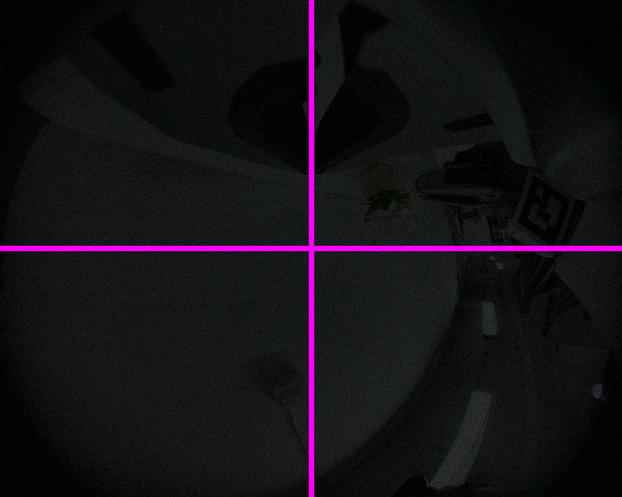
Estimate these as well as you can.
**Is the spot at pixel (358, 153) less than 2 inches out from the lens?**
No.

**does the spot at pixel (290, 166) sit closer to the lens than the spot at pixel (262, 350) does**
Yes.

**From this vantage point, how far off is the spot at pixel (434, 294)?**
41.8 inches.

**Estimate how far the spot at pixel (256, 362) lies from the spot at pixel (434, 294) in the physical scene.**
58.2 inches.

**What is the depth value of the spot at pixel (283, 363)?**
12.6 inches.

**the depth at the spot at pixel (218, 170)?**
11.8 inches.

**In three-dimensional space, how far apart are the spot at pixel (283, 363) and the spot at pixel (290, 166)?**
16.8 inches.

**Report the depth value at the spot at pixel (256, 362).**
11.3 inches.

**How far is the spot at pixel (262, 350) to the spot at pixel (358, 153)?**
15.8 inches.

